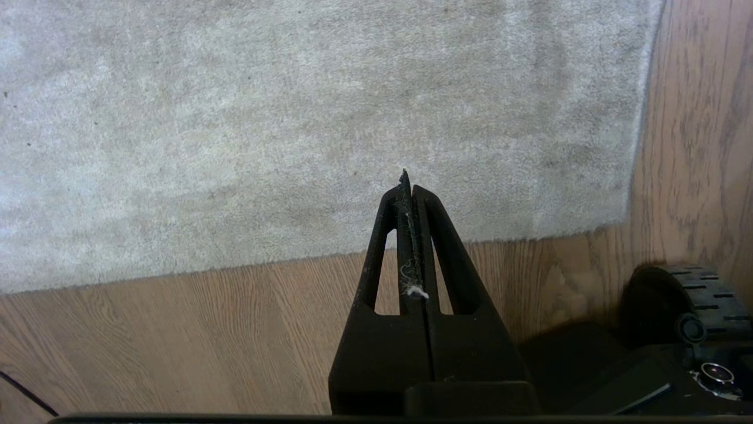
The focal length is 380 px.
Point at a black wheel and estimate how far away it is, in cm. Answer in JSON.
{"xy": [686, 304], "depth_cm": 41.3}
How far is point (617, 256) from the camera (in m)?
0.506
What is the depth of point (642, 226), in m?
0.488
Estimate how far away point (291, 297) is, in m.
0.554
